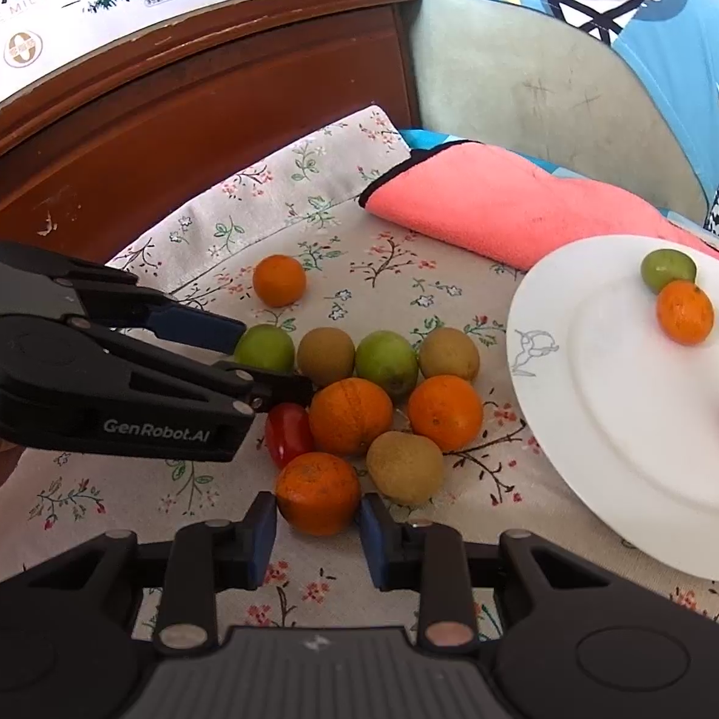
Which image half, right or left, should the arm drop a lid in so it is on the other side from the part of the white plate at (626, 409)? left
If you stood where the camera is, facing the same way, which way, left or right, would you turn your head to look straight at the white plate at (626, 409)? right
